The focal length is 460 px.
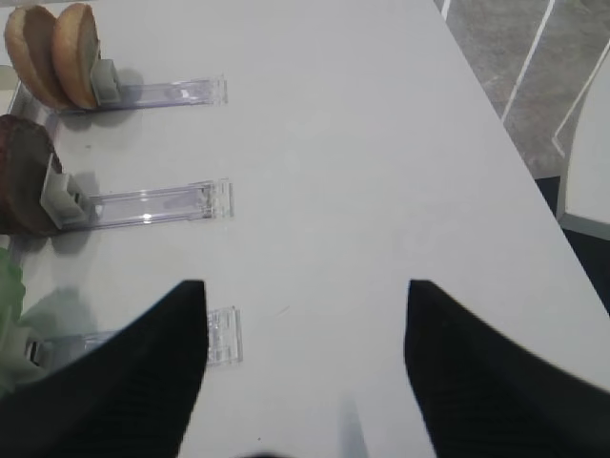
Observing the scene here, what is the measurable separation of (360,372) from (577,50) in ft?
6.141

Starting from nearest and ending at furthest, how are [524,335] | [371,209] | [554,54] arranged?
[524,335] < [371,209] < [554,54]

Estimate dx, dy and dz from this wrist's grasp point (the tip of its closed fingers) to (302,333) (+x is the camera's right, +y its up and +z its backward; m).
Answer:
(-0.003, -0.060, -0.211)

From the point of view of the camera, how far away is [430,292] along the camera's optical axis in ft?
0.356

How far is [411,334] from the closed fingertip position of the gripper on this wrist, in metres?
0.027

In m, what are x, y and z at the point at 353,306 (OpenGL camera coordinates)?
(0.034, -0.069, -0.346)

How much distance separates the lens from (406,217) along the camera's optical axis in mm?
394

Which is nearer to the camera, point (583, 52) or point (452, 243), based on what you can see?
point (452, 243)

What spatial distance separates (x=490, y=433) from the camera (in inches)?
2.88

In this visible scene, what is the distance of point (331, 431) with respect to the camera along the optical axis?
0.970 ft

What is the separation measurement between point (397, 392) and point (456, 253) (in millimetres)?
122

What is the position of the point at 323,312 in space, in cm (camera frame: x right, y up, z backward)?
(1.2, -7.2, -34.3)

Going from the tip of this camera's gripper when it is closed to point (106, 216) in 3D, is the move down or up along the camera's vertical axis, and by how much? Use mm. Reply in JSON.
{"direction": "up", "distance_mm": 24}

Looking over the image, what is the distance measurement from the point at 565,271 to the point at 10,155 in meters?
0.411

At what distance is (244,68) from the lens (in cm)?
51.5

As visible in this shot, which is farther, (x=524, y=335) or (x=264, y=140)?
(x=264, y=140)

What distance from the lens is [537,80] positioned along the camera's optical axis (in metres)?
1.636

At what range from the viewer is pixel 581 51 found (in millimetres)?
1745

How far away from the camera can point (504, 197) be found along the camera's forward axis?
15.96 inches

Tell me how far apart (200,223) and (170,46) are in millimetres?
260

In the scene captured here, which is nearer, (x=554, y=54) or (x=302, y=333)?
(x=302, y=333)

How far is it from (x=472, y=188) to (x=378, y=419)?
215 millimetres

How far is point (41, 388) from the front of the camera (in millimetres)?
71

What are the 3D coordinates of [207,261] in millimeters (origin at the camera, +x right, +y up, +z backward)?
(-80, -38, -370)

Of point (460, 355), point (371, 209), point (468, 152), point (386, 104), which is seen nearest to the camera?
point (460, 355)

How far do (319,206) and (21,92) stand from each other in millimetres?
309

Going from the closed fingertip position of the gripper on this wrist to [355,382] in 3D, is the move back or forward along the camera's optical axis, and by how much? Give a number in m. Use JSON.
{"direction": "forward", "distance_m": 0.191}
